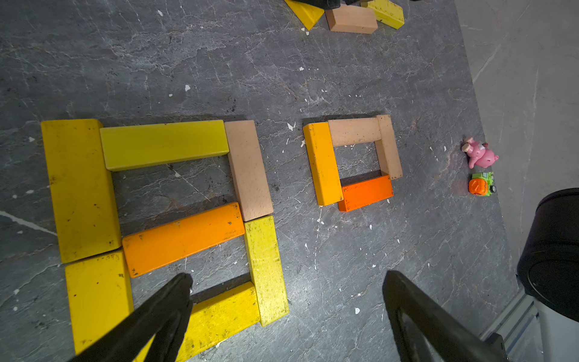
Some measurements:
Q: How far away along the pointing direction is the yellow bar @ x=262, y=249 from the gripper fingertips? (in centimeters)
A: 7.7 centimeters
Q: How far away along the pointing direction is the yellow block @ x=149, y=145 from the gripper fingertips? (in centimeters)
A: 9.0 centimeters
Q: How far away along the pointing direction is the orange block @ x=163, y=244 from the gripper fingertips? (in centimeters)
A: 5.4 centimeters
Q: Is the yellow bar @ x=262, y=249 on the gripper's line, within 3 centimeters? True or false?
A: false
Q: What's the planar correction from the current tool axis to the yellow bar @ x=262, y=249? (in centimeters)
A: left by 2.4 centimeters, then down by 5.8 centimeters
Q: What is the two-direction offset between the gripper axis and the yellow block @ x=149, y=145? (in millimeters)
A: left by 110 millimeters, then up by 34 millimeters
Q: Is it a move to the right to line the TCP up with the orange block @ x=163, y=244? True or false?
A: false
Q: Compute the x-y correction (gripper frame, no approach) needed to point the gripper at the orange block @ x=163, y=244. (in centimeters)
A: left by 9.7 centimeters, then down by 2.9 centimeters
